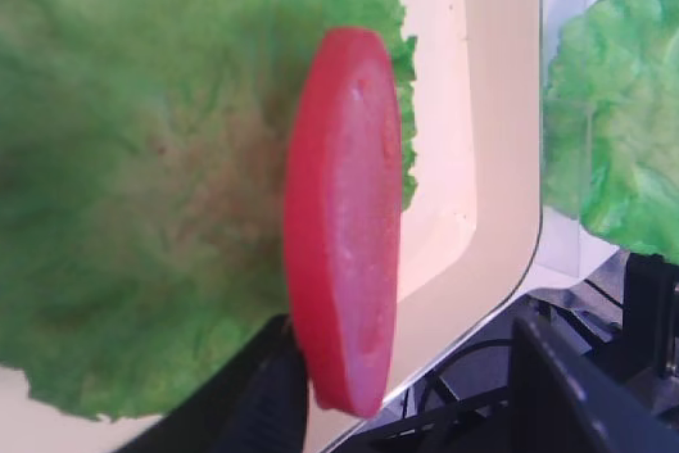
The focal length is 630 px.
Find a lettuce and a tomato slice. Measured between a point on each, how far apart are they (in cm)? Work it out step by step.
Lettuce: at (136, 146), depth ≈ 12.6 cm
Tomato slice: at (343, 217), depth ≈ 10.4 cm
Offset in the image plane ≈ 4.5 cm
Depth offset = 12.6 − 10.4 = 2.2 cm
Straight-line distance = √(offset in the image plane² + depth offset²) = √(4.5² + 2.2²) = 5.0 cm
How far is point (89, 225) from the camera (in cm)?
12.4
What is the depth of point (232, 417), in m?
0.081
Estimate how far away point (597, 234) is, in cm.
30.4
